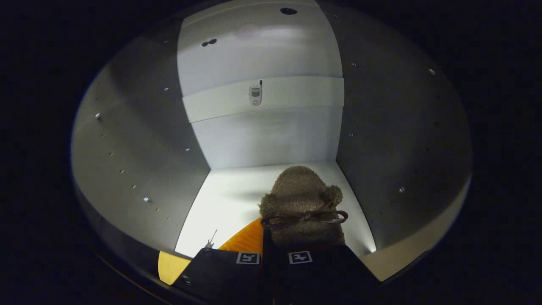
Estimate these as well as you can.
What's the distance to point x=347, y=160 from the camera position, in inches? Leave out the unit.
10.5

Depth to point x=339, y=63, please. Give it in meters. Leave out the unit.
0.188

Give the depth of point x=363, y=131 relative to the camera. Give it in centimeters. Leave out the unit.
19.2

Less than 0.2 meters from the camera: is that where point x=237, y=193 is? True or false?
False

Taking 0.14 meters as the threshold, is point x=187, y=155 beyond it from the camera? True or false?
True

